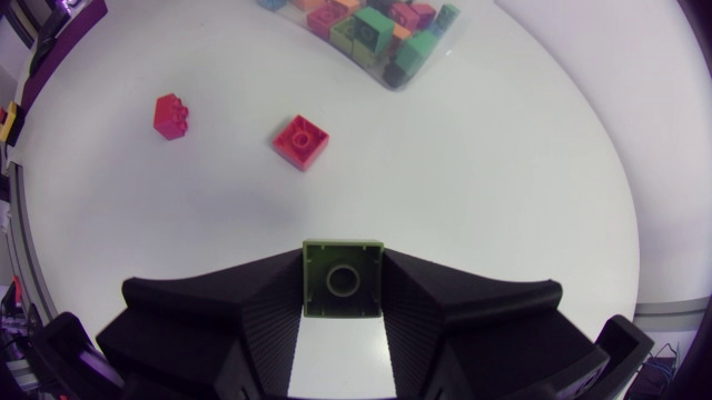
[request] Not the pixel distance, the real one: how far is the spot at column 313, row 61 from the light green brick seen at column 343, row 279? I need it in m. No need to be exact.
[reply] 0.22m
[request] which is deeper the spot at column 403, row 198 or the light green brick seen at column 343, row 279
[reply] The spot at column 403, row 198
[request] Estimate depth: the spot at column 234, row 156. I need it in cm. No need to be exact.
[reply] 20cm
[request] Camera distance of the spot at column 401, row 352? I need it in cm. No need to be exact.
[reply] 7cm
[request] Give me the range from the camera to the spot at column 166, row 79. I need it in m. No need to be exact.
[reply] 0.21m
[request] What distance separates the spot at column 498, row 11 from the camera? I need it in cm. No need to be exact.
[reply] 33cm
